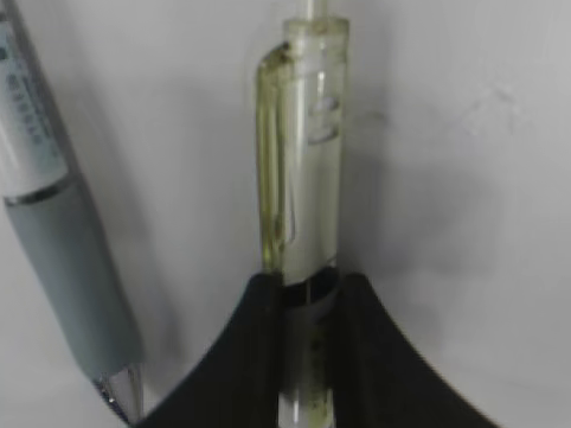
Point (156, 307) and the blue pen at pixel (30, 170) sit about 3.7 cm from each other.
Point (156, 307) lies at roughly 12.3 cm from the camera.
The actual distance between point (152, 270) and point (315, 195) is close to 3.8 cm.
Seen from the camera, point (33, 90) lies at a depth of 10.3 cm.
